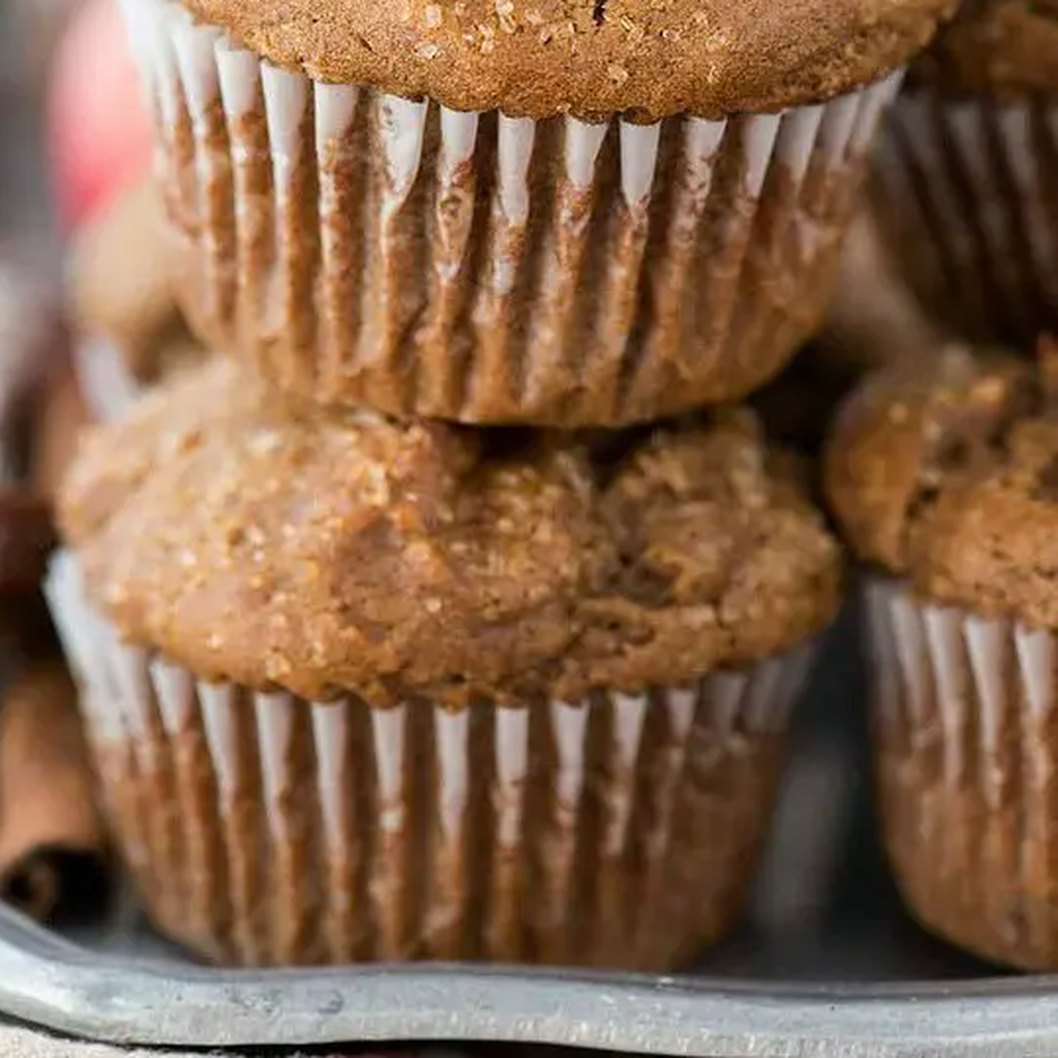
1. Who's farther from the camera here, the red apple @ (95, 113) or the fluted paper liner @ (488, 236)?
As for the red apple @ (95, 113) and the fluted paper liner @ (488, 236), the farther away is the red apple.
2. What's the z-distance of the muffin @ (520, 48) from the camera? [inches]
The camera sees the muffin @ (520, 48) at a depth of 11.5 in.
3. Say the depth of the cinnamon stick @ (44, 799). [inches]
From the lens, the cinnamon stick @ (44, 799) is about 13.9 in away.
